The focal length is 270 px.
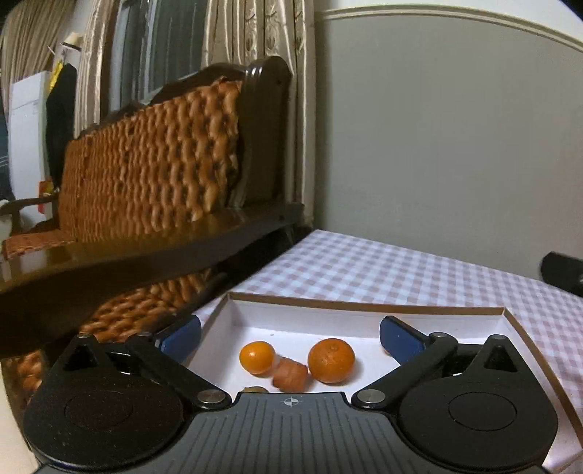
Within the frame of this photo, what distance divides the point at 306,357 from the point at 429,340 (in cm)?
18.2

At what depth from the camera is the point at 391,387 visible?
63 mm

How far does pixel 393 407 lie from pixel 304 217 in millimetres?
583

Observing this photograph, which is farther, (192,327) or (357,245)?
(357,245)

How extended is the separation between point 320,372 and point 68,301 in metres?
0.252

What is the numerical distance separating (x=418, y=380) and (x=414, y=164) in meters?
0.541

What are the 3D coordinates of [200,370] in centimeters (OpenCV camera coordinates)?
(-7.8, 10.3, 20.9)

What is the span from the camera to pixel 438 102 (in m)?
0.435

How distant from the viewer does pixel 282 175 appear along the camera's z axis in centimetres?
60.6

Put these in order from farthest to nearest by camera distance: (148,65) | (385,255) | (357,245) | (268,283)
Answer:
(148,65) → (357,245) → (385,255) → (268,283)

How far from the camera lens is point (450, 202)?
490 mm

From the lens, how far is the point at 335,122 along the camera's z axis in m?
0.572

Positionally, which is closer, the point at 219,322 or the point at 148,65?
the point at 219,322

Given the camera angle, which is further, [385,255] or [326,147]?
[326,147]

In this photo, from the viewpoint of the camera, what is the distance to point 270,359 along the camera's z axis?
0.227 metres

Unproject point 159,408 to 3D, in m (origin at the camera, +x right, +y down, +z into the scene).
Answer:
(-0.031, 0.037, 0.051)

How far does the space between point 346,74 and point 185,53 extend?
80.7 centimetres

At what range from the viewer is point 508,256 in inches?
17.42

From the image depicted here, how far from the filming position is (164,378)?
0.066 metres

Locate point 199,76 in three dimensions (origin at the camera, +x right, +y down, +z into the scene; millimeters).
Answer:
(-246, -467, 590)

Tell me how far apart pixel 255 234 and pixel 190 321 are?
0.353 metres

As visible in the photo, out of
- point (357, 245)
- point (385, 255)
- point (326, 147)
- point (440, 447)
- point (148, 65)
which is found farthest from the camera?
point (148, 65)

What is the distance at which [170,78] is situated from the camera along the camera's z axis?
3.117 ft
